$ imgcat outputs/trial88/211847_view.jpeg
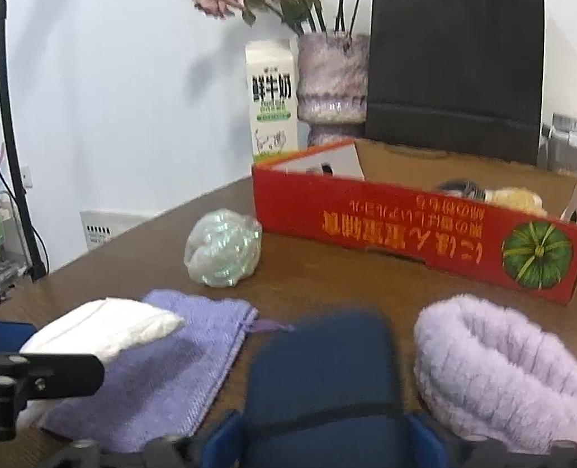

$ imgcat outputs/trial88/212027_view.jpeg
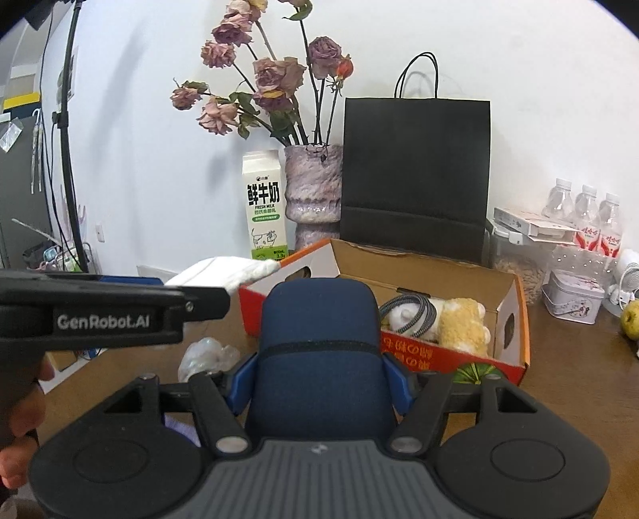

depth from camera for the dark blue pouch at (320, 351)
127 mm.
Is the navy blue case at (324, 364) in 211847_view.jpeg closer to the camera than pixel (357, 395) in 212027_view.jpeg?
No.
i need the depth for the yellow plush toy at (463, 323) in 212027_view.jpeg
289 mm.
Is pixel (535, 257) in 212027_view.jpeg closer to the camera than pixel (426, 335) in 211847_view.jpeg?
No.
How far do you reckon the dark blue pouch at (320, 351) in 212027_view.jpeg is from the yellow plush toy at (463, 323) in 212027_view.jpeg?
222 mm.
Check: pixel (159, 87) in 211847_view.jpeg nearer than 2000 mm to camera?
Yes.
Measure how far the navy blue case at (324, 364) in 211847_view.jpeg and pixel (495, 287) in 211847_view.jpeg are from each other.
236 mm.
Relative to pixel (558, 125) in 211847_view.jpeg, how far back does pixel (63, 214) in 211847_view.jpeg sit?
801 mm.
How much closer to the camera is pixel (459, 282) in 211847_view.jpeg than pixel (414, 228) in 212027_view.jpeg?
148 mm.
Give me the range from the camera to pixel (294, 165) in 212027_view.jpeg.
504 mm.
